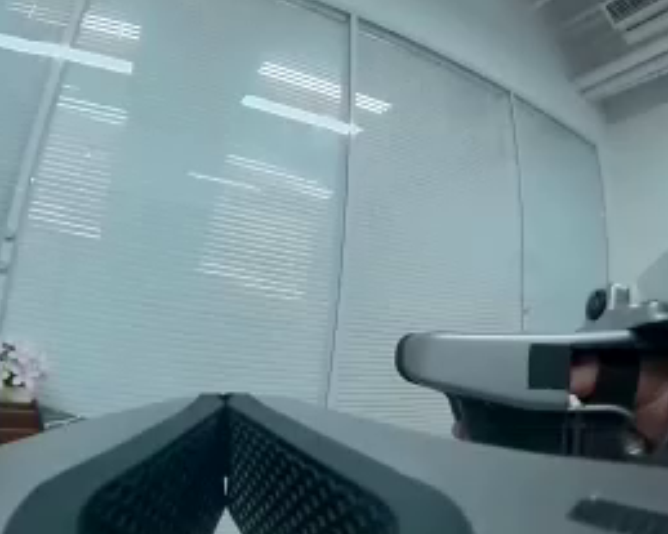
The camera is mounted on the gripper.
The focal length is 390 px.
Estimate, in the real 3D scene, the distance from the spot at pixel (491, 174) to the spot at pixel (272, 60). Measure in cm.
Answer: 119.8 centimeters
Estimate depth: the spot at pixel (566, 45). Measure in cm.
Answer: It's about 265.5 centimeters away.
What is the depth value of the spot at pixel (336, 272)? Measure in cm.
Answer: The camera is 140.6 centimeters from the spot at pixel (336, 272).
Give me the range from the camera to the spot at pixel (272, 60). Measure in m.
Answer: About 1.321 meters.
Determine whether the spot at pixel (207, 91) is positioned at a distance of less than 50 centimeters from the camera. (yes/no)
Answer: no
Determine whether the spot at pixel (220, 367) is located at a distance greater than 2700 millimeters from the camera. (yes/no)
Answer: no
